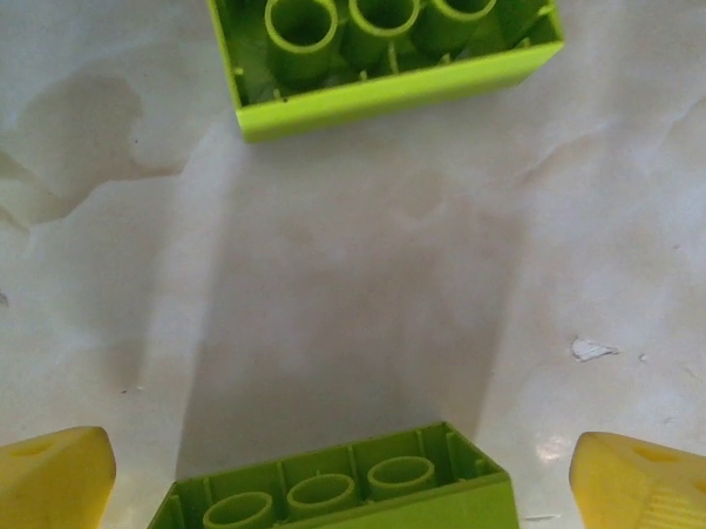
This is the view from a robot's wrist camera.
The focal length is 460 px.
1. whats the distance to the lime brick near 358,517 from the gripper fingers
About 2.0 centimeters straight-line.
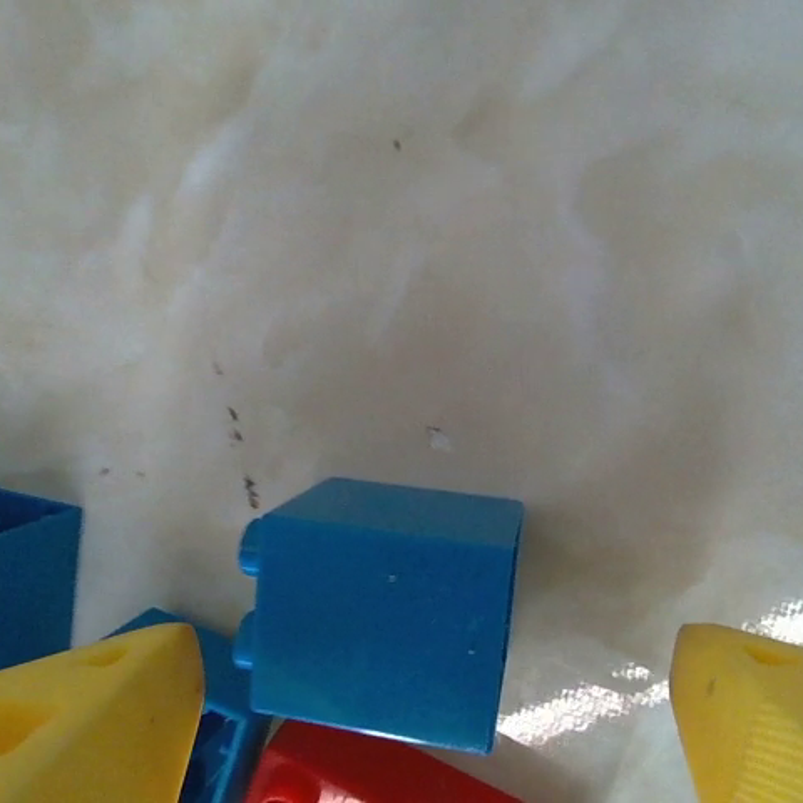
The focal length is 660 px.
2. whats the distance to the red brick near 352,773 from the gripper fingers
About 4.5 centimeters straight-line.
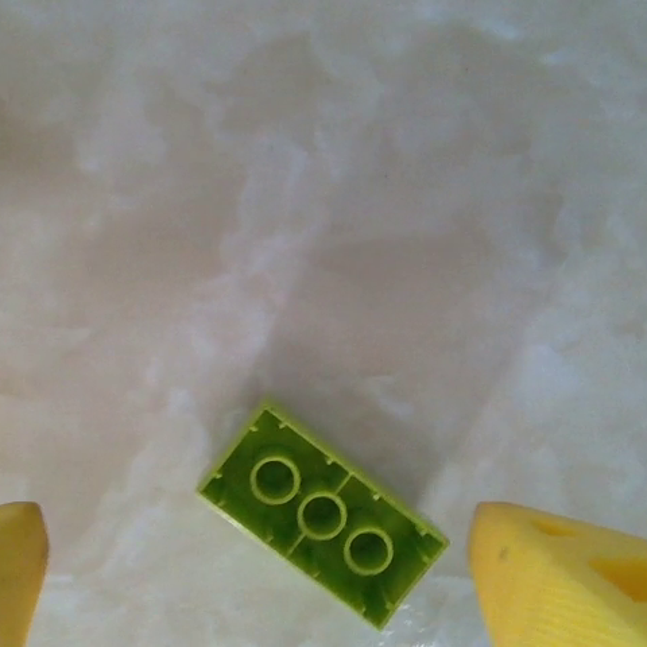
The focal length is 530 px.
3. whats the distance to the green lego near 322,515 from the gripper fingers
About 6.3 centimeters straight-line.
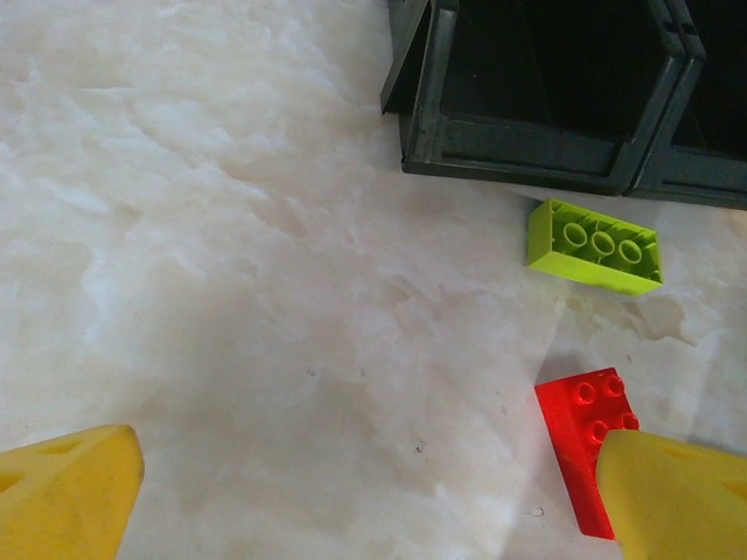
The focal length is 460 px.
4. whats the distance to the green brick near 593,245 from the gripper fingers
About 18.0 centimeters straight-line.
